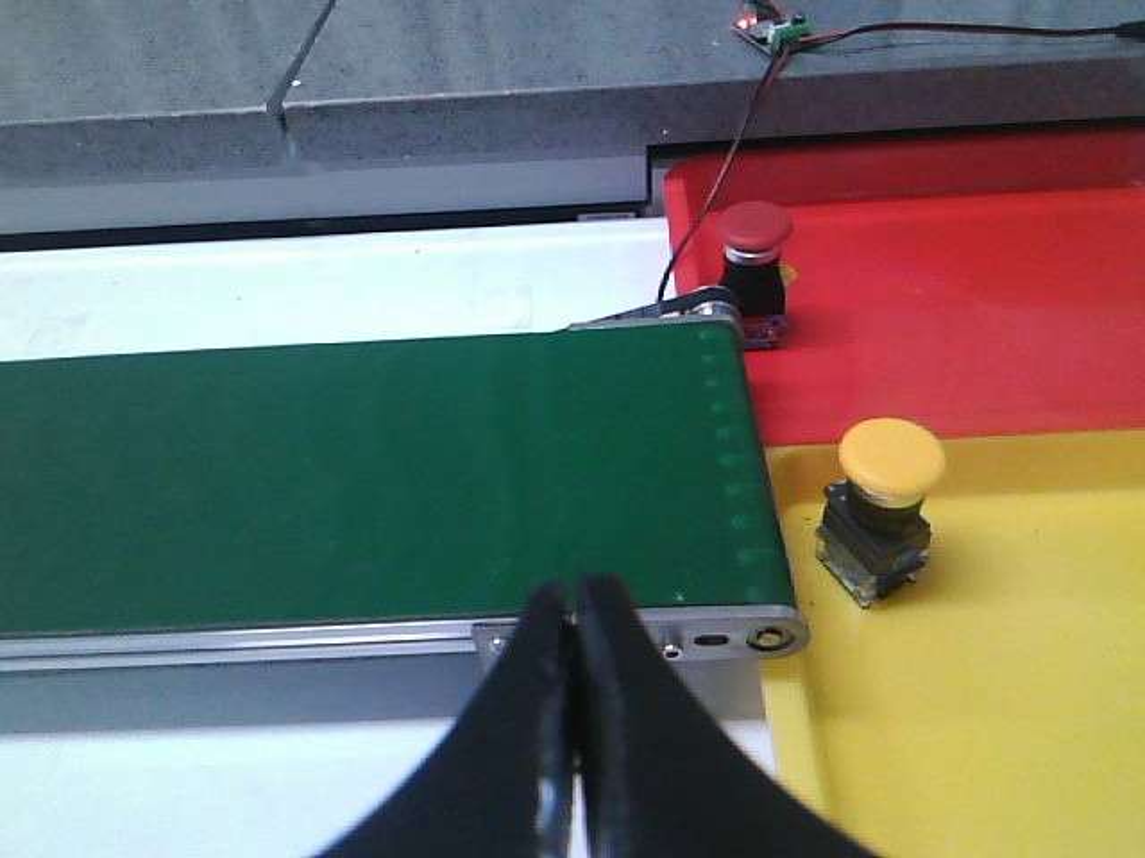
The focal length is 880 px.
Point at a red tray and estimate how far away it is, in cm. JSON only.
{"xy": [968, 294], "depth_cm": 50.6}
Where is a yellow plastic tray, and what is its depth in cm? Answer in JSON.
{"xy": [963, 715], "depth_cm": 33.2}
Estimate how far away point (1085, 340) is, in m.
0.47
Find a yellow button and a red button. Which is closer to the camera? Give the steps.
Yellow button: at (891, 456), depth ≈ 32.7 cm
Red button: at (754, 227), depth ≈ 43.8 cm
Compare the depths: 32.7 < 43.8
Answer: yellow button
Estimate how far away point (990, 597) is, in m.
0.37
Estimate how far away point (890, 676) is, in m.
0.35
